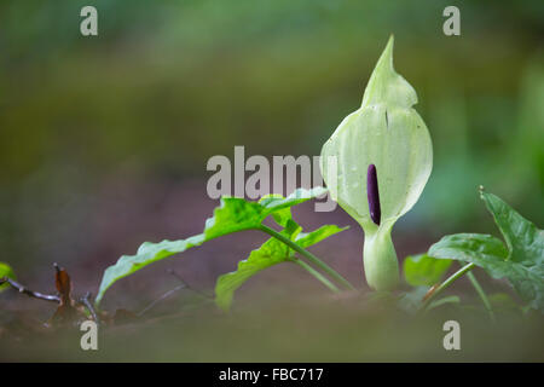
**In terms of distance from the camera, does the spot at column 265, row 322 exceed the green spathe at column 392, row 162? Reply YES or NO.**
NO

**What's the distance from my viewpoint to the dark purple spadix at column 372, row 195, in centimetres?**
55.8 cm

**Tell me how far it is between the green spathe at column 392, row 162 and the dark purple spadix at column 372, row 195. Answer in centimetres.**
3.1 cm

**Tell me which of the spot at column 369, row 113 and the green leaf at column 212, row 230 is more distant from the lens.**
the spot at column 369, row 113

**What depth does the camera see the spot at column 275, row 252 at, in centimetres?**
55.8 cm

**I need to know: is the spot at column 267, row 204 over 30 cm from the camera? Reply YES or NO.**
YES

